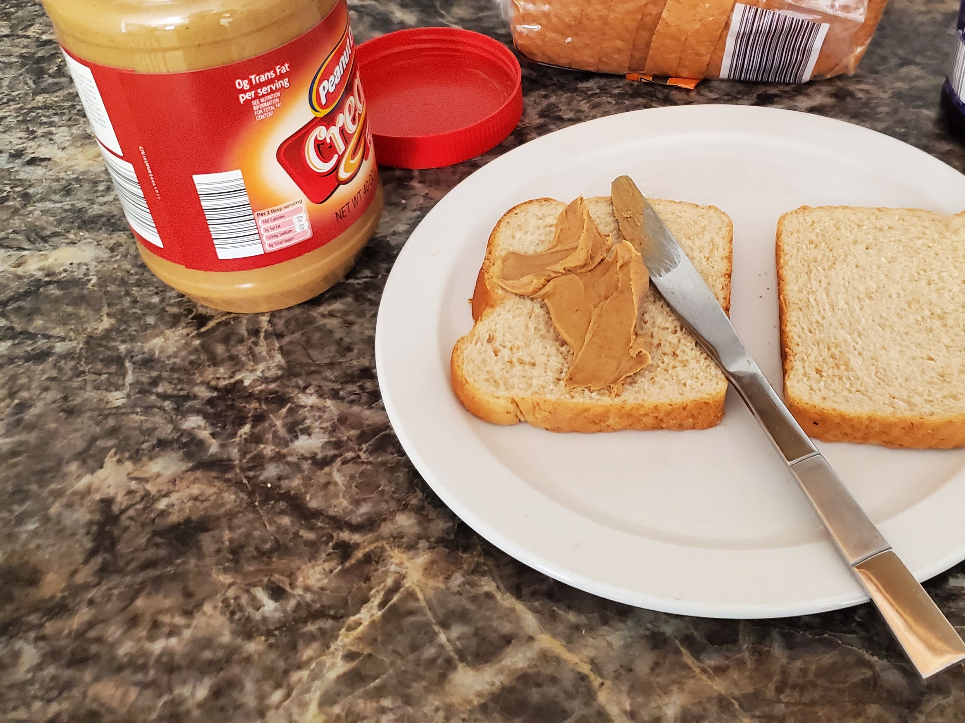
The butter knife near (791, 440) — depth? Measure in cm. It's roughly 47.1 cm from the lens.
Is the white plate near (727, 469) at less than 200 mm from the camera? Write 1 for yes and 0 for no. 0
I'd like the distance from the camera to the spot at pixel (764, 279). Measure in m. It's about 0.557 m away.
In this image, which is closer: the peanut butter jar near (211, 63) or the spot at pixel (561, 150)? The peanut butter jar near (211, 63), by the look of it.
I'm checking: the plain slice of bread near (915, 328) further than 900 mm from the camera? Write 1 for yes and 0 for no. 0
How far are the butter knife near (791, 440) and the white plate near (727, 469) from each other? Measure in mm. About 26 mm, straight-line.
